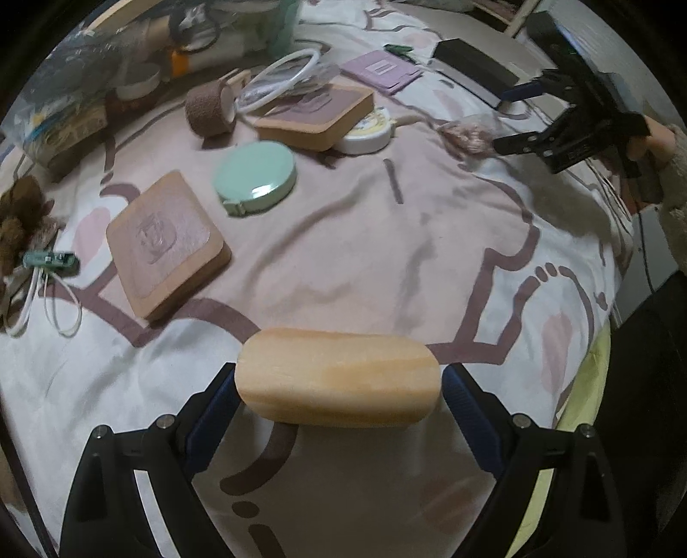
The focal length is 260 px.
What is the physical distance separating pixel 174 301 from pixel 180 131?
0.146 metres

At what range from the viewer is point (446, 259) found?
14.7cm

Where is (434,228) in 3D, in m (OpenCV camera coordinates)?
(0.059, -0.041, 0.155)

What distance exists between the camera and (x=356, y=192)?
0.491ft

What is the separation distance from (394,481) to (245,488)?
73 mm

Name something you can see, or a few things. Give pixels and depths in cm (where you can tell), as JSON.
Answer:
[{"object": "green round compact", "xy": [258, 175], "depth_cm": 13.3}, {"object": "patterned bedsheet", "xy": [385, 265], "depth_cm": 13.9}, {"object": "white cable", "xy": [284, 72]}, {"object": "white round tin", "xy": [367, 128], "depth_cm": 15.5}, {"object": "brown tape roll", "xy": [211, 109], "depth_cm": 12.4}, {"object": "rounded light wooden block", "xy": [340, 386], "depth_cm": 8.8}]

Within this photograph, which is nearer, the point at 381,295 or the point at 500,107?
the point at 381,295

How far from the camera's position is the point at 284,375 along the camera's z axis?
0.089 meters

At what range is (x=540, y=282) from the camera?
0.507 feet

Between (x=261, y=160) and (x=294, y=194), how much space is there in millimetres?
30

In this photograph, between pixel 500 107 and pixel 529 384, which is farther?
pixel 500 107

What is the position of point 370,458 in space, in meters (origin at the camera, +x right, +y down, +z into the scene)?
(0.014, 0.079, 0.109)

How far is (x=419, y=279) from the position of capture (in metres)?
0.140

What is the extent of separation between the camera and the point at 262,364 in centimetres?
9.1

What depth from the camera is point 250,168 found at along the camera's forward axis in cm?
13.4

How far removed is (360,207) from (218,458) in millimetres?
155

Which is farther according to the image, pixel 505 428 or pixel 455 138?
pixel 455 138

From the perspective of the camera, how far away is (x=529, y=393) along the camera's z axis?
0.122 meters
